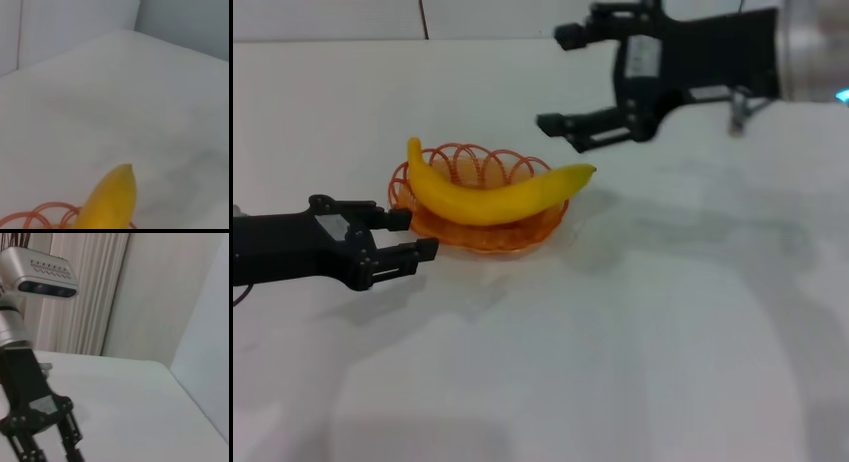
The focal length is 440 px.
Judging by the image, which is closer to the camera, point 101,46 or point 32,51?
point 32,51

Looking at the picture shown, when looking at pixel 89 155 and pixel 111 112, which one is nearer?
pixel 89 155

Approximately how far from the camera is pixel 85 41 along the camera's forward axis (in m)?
0.81

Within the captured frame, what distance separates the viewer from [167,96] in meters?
0.67

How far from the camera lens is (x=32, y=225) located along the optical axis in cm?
33.8

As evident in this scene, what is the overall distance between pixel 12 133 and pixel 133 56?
1.145ft

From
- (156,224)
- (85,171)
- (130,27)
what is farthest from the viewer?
(130,27)

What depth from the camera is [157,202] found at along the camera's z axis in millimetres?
449

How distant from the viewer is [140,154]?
52.2cm

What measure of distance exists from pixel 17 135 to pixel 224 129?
0.28 m

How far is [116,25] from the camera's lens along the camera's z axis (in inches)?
35.38

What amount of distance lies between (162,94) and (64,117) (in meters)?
0.18

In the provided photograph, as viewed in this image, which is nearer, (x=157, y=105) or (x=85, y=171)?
(x=85, y=171)

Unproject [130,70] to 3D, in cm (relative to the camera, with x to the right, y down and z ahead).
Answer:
(2.7, -7.4, 74.3)

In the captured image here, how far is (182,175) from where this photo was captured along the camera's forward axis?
0.50 m

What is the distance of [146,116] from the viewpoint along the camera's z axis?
60.7 cm

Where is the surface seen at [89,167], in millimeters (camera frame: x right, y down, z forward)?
(-27, 58, 479)

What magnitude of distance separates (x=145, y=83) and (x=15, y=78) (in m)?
0.20

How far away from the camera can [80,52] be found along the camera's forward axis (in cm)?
77.6

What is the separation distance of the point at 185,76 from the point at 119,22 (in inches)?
8.66

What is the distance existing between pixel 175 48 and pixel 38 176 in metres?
0.50

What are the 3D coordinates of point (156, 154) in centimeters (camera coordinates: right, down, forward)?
(4.9, 4.7, 52.8)

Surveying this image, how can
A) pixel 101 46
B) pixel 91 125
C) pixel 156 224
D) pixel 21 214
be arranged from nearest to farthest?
pixel 21 214 → pixel 156 224 → pixel 91 125 → pixel 101 46
